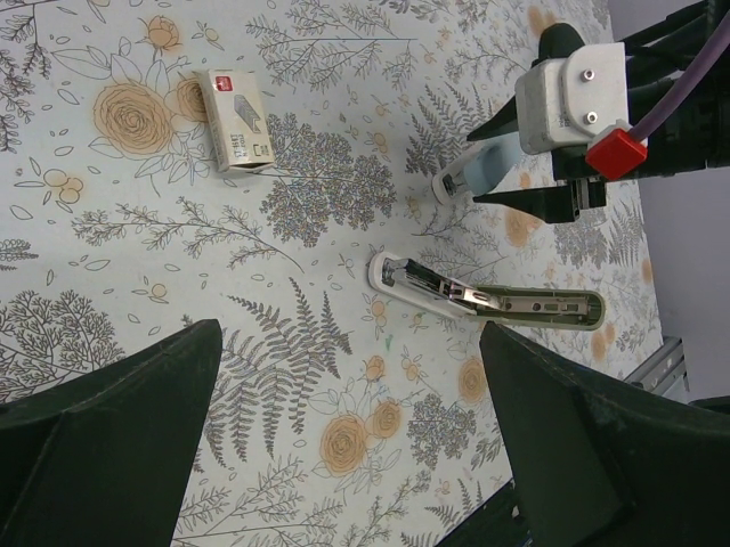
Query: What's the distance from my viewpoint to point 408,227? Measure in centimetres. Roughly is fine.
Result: That's 36 cm.
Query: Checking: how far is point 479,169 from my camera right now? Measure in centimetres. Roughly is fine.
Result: I'd estimate 36 cm.
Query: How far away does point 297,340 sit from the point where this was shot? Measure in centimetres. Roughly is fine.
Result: Looks like 29 cm.
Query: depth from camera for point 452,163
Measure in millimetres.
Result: It's about 389 mm away.
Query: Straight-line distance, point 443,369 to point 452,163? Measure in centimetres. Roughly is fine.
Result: approx 18 cm
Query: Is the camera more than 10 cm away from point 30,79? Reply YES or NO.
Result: YES
